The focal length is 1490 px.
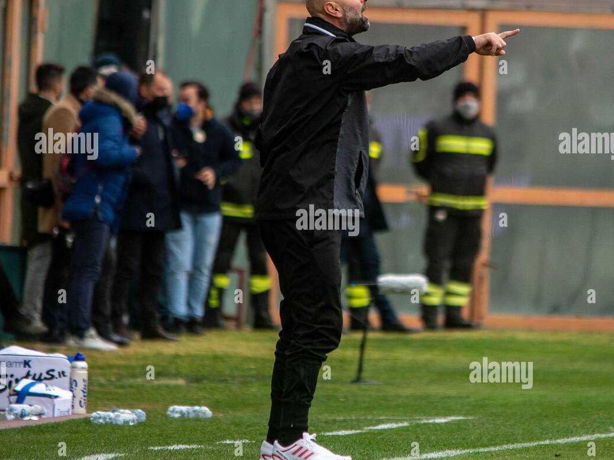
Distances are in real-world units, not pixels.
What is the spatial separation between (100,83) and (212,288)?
3077mm

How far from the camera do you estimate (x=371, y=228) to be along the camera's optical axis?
50.1 ft

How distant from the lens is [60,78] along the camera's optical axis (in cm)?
1346

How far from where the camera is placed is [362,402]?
31.9ft

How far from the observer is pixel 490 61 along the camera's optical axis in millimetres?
16888

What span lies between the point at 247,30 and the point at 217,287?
3.22 m

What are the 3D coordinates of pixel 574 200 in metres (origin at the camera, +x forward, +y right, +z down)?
(16.96, 3.05, -0.34)

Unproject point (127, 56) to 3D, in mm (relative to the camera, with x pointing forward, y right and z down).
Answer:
(16381, -1960, -1905)

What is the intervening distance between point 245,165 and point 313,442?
28.1ft

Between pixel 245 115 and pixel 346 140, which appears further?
pixel 245 115

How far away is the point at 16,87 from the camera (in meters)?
15.0

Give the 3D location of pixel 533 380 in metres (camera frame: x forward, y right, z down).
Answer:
(11.28, 1.71, 1.14)

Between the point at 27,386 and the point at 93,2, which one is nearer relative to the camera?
the point at 27,386

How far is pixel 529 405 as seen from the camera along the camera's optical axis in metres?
9.60

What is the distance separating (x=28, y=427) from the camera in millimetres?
8150

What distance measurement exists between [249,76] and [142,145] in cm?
372

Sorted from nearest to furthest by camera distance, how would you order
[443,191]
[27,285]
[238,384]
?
1. [238,384]
2. [27,285]
3. [443,191]

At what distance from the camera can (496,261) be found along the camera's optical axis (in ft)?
55.9

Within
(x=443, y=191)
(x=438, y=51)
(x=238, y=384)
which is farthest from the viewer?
(x=443, y=191)

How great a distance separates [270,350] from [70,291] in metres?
2.01

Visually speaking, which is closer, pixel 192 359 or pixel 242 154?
pixel 192 359

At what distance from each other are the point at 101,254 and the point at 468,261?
199 inches

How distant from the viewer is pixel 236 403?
956 centimetres
